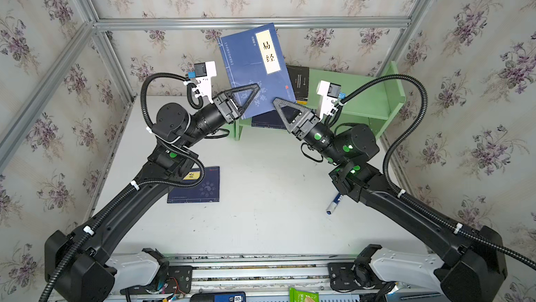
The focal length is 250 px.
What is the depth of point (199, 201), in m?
0.89
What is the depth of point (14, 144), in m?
0.60
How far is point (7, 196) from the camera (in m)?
0.62
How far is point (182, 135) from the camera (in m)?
0.50
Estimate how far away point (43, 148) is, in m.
0.74
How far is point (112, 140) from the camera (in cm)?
111.7
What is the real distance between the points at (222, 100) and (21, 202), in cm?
60.5
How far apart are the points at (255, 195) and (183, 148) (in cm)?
47.6
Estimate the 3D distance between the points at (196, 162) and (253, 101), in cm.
18.1
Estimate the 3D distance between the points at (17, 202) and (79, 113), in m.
0.35
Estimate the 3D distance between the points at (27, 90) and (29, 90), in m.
0.004
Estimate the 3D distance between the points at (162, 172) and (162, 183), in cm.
2.1
